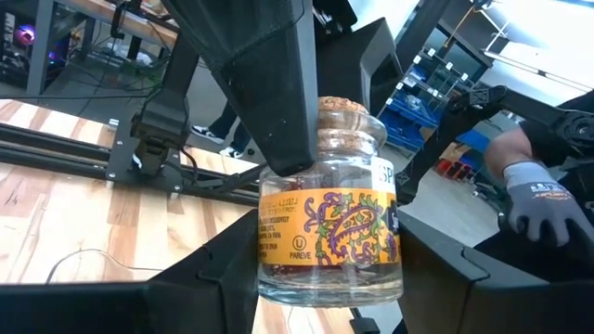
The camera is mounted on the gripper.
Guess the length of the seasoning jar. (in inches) 2.2
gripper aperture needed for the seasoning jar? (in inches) 1.5
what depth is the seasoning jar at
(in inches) 2.9
